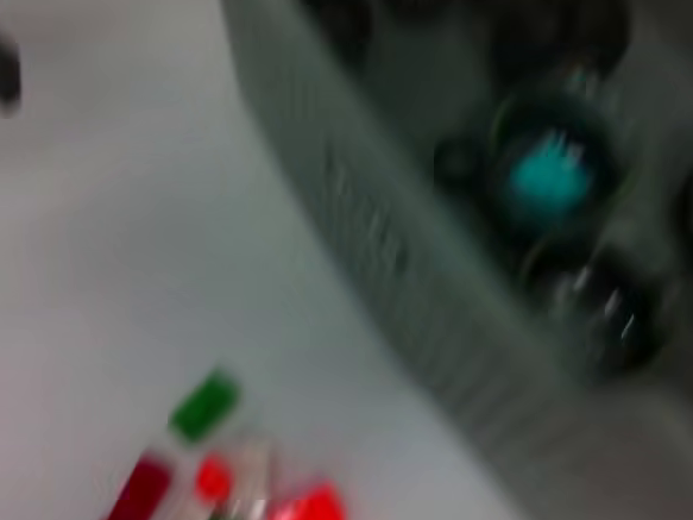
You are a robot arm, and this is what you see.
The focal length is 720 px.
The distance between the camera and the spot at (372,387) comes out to 13.8 in.
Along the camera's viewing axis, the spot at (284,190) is 15.2 in out.
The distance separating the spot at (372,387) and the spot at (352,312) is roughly 1.5 in.
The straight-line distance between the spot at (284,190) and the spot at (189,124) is 2.6 in.
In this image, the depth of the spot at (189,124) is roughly 15.8 in.
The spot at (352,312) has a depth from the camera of 14.3 in.
